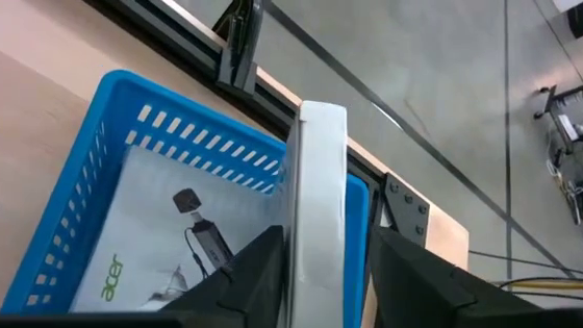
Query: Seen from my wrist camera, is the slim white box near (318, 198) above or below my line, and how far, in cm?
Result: Up: 1.6 centimetres.
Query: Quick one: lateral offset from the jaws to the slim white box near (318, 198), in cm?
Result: Left: 0.6 centimetres.
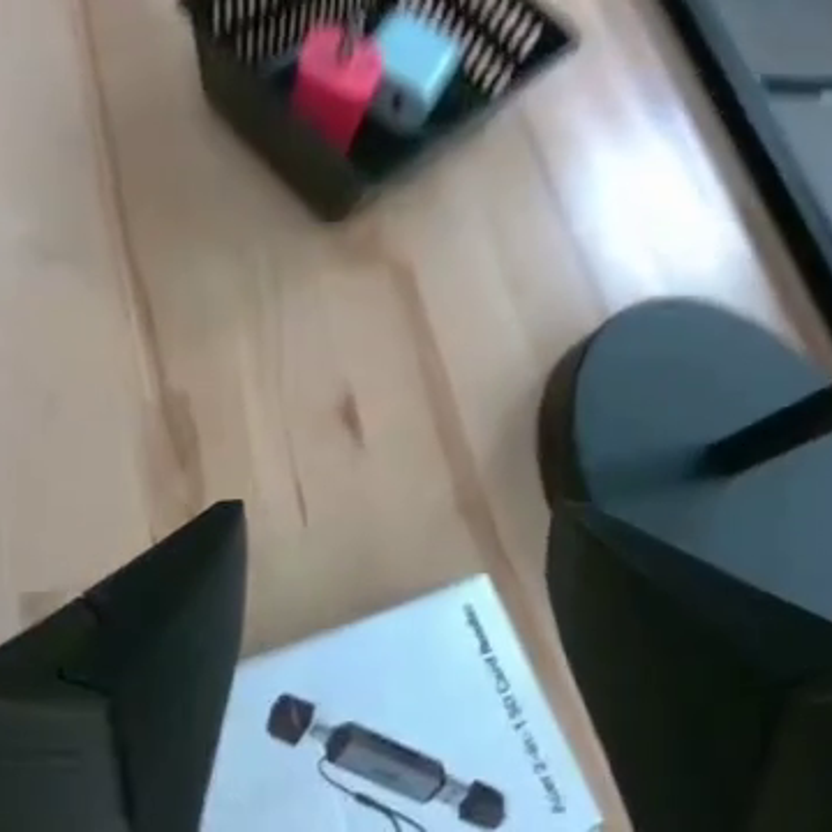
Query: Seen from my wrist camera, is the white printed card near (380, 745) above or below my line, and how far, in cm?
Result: Down: 11.6 centimetres.
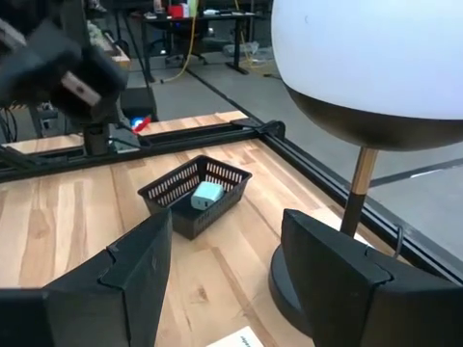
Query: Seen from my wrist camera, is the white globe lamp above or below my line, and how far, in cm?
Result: Up: 5.4 centimetres.
